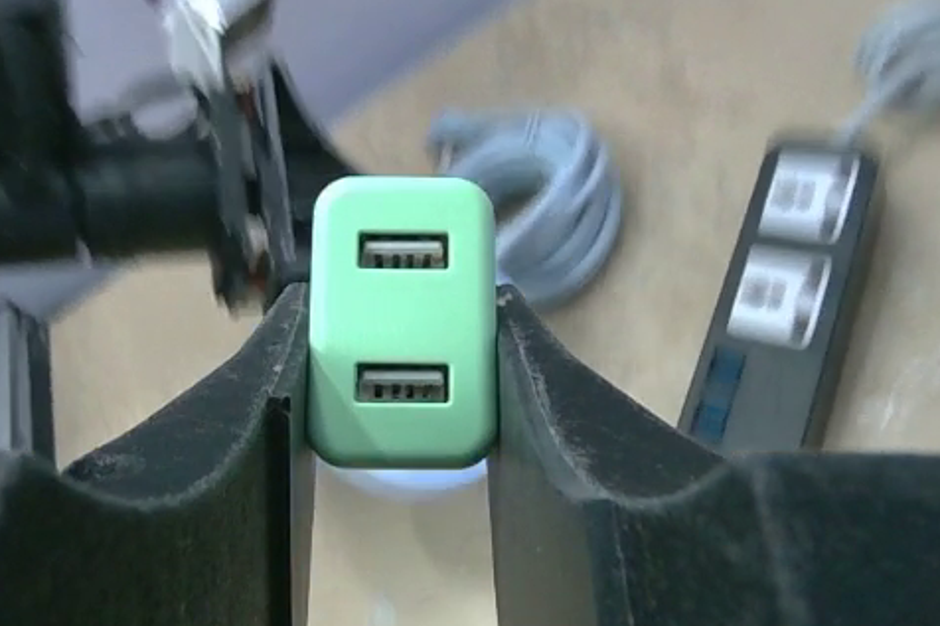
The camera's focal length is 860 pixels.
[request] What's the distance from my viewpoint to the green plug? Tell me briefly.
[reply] Roughly 0.12m.
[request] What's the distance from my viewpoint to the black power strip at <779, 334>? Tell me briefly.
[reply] Roughly 0.35m.
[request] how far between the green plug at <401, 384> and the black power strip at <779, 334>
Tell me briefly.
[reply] approx 0.28m
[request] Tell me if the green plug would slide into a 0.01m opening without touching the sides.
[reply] Nope
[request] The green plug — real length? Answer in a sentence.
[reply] That's around 0.04m.
